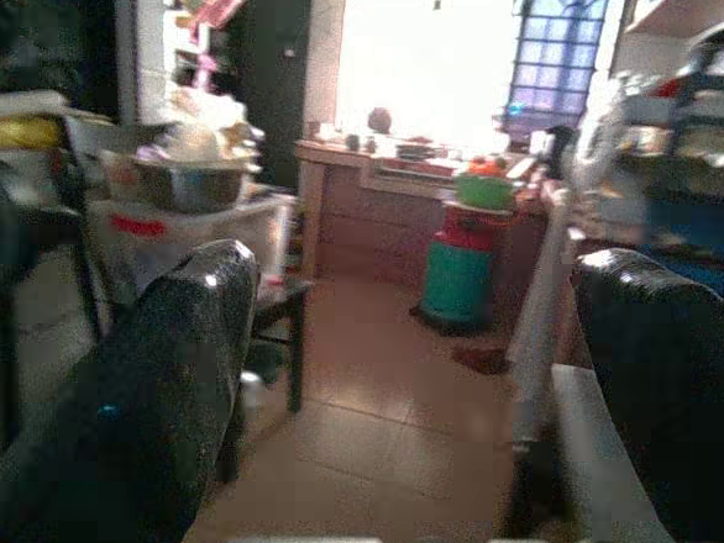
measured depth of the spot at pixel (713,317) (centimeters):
7.0
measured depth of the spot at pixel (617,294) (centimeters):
8.6
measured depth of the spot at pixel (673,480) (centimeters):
7.2
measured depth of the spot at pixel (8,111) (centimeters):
103.0
